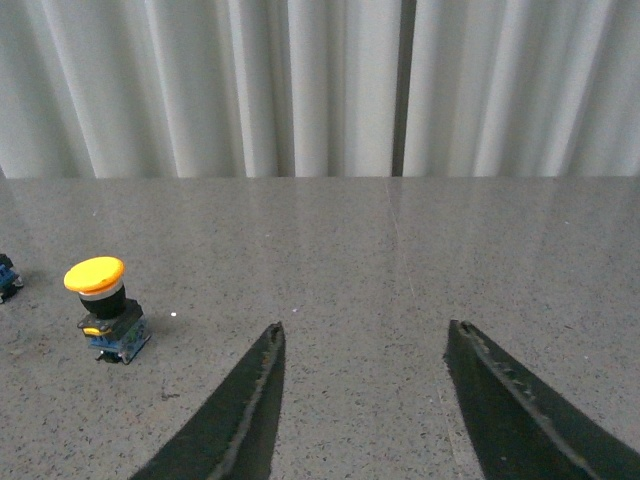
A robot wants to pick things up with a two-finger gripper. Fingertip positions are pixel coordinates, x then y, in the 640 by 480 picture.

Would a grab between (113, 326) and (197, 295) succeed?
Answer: No

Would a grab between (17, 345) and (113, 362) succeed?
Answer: No

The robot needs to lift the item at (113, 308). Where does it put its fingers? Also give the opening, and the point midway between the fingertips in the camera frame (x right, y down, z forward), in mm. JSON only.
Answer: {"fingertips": [[60, 320], [147, 290]], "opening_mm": 60, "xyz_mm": [-160, 45, 295]}

